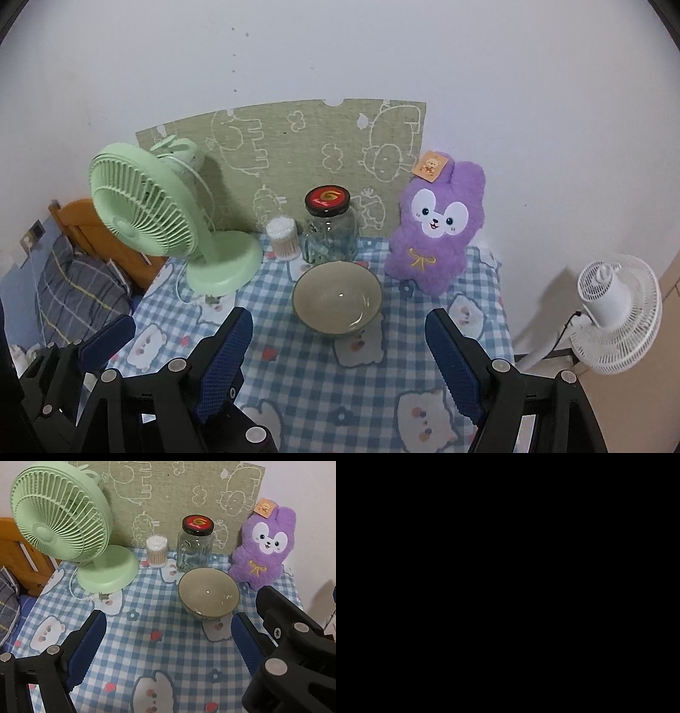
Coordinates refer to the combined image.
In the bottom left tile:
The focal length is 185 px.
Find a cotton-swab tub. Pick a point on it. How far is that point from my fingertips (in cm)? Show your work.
Where the fingertips would meet: at (167, 610), depth: about 13.1 cm
Cotton-swab tub: at (156, 552), depth: about 45.3 cm
Forward = object depth - fingertip depth = 45.3 - 13.1 = 32.2 cm
Right of the fingertips: about -2.7 cm
Down from the fingertips: about -6.1 cm
Total distance = sqrt(forward^2 + right^2 + down^2) = sqrt(32.2^2 + (-2.7)^2 + (-6.1)^2) = 32.9 cm
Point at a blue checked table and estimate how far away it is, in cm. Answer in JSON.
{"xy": [135, 623], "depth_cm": 37.4}
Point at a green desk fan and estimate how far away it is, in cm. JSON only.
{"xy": [60, 520], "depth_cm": 23.1}
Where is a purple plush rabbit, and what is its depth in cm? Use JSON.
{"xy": [267, 548], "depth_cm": 37.7}
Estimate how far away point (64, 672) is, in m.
0.064
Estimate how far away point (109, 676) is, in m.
0.283
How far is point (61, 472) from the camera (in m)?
0.197
